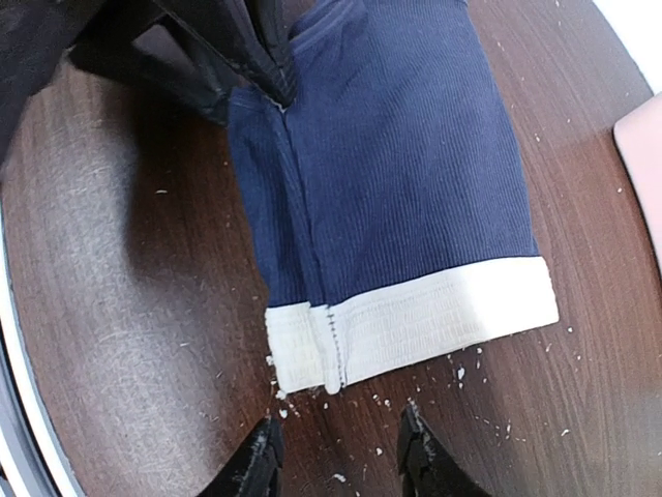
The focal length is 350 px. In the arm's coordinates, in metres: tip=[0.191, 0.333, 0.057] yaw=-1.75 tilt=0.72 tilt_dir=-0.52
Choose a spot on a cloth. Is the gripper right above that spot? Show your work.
Cloth: at (398, 233)
Spot straight below the gripper: (310, 406)
Error right in the picture ≈ 0.037 m
Error up in the picture ≈ 0.072 m
Picture right, in the arm's axes = (cos(yaw), sin(yaw)) = (cos(-1.75), sin(-1.75)) = (-0.178, -0.984)
Picture up, in the arm's axes = (-sin(yaw), cos(yaw)) = (0.984, -0.178)
Move = error right · picture right + error up · picture up = 0.037 · (-0.178, -0.984) + 0.072 · (0.984, -0.178) = (0.064, -0.049) m
New position = tip + move = (0.191, 0.333) + (0.064, -0.049) = (0.255, 0.284) m
Distance to move = √(0.064² + (-0.049)²) = 0.081 m
Lined up (within 0.02 m)? 0.081 ≥ 0.02, so no
